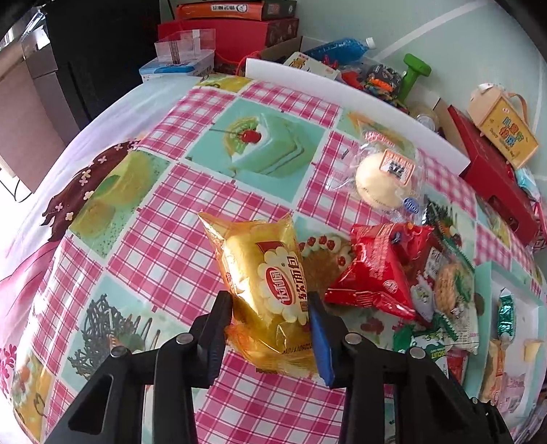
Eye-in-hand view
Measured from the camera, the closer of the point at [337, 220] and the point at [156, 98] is the point at [337, 220].
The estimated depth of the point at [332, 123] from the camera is 253 mm.
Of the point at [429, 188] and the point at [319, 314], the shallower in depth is the point at [319, 314].
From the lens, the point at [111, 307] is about 134 mm away.
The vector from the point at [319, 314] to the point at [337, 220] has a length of 119 mm.
